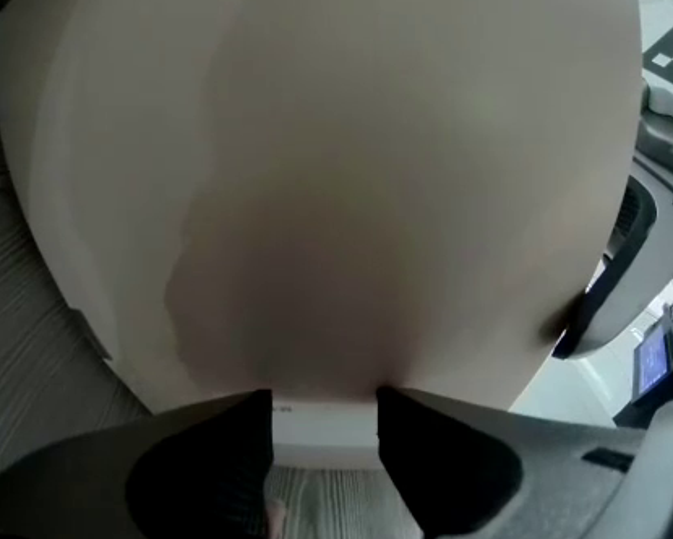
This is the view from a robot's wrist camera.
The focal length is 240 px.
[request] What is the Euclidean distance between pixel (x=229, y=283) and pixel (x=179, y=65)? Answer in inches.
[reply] 2.4
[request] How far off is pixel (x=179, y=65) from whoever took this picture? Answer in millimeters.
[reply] 39
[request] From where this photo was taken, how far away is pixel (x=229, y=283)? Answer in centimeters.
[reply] 7.4
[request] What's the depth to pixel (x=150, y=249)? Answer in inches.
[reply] 2.7
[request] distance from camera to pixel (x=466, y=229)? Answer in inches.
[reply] 2.5
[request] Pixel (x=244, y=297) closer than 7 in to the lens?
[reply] Yep
